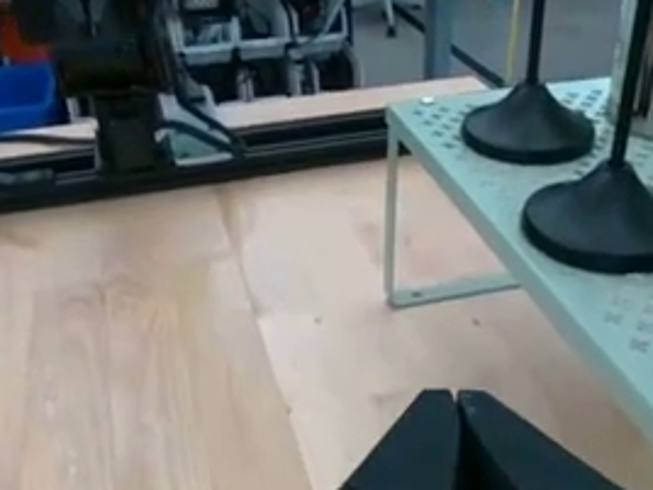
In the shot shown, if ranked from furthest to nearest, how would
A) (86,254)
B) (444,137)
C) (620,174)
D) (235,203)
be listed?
1. (235,203)
2. (86,254)
3. (444,137)
4. (620,174)

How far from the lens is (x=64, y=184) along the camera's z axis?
0.656 meters

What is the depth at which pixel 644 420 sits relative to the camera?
0.751 feet

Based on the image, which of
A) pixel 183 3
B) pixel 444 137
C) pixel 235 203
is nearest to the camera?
pixel 444 137

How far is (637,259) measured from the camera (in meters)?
0.285

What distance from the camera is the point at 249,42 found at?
2257 mm

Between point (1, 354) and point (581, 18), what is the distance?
12.922 feet

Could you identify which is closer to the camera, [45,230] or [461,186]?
[461,186]

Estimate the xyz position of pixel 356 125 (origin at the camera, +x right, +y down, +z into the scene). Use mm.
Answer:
(30, -110, 743)

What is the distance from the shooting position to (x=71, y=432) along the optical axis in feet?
1.400

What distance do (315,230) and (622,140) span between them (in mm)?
335

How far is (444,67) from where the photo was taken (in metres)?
2.745

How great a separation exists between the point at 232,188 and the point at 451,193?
0.340m

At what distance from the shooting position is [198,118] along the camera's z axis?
0.699 metres

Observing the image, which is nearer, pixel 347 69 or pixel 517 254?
pixel 517 254

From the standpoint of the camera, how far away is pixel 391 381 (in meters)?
0.450

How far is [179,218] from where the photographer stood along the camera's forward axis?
63.4 cm

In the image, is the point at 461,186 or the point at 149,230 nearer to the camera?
the point at 461,186

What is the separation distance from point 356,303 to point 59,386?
0.619ft

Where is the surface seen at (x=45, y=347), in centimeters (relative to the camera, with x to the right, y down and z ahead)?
(-17.2, 6.3, 49.4)

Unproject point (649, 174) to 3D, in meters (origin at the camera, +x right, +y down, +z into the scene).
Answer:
(0.152, -0.033, 0.365)

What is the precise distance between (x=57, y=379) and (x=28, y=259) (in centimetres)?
15.2

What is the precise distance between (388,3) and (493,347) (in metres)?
3.692
